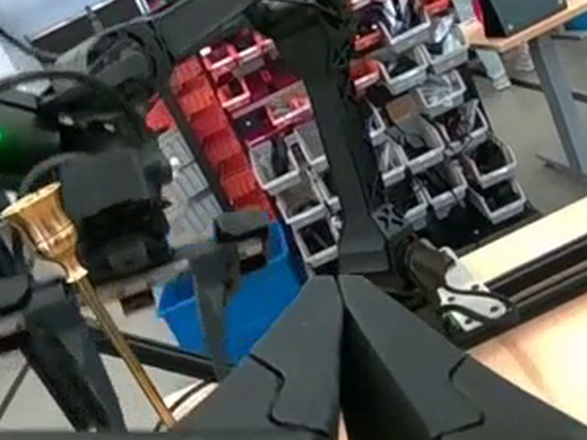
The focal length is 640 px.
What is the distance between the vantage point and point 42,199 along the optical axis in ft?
1.040

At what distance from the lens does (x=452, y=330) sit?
704 millimetres

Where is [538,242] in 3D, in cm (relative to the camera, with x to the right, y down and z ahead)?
(30.8, 2.7, 81.3)

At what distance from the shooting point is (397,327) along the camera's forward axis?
0.276ft

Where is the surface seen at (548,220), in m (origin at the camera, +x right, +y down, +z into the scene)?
(0.333, 0.000, 0.844)

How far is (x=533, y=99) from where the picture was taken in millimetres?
3768

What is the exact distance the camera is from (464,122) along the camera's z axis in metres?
2.299

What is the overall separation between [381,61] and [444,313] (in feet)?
5.499

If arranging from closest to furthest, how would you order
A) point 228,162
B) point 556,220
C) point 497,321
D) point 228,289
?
point 228,289
point 497,321
point 556,220
point 228,162

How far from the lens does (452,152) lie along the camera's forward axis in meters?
2.295

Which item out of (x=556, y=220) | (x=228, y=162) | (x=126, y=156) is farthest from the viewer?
(x=228, y=162)

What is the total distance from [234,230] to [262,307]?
77.83 inches

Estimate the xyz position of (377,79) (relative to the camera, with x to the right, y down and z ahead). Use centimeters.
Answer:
(29.4, -49.5, 223.0)

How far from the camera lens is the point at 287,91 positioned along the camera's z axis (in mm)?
2307

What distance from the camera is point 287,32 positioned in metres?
0.614

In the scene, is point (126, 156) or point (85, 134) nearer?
point (126, 156)

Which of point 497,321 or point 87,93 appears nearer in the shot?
point 87,93

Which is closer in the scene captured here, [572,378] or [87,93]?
[87,93]

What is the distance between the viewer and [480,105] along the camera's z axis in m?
2.313

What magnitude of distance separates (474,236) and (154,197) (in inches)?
85.41

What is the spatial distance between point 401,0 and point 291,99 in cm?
51.2

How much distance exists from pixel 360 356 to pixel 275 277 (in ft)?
7.456

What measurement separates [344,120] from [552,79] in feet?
7.234
